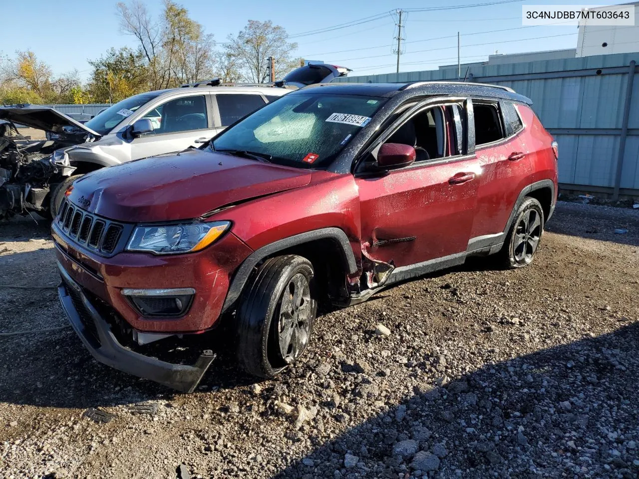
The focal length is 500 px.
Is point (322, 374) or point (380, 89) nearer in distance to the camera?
point (322, 374)

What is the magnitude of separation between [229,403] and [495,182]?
2939 mm

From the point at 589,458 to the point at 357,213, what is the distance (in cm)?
186

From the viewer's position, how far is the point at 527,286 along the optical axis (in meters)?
4.81

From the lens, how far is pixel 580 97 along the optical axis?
10.3 metres

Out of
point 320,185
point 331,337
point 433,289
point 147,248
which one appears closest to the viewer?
point 147,248

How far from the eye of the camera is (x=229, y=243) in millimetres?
2643

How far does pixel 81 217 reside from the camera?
2975 millimetres

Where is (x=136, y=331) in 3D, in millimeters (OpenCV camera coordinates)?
(-989, 494, 2680)

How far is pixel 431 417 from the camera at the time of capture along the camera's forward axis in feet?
9.26

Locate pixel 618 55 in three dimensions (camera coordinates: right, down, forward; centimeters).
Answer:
(584, -361, 972)

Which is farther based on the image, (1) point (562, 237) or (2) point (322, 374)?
(1) point (562, 237)

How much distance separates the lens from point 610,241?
6.77m

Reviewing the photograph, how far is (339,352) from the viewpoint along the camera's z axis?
11.4 feet

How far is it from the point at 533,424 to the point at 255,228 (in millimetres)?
1893

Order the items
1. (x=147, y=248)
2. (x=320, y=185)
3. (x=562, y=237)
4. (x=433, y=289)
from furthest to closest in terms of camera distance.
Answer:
(x=562, y=237) > (x=433, y=289) > (x=320, y=185) > (x=147, y=248)

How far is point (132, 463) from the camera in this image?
2.43m

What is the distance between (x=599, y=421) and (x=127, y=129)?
6079 mm

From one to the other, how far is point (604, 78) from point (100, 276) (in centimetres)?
1055

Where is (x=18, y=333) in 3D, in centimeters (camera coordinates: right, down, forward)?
(-222, 69, 366)

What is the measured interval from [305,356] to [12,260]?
4017mm

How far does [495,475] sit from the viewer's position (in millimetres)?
2412

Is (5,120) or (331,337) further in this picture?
(5,120)
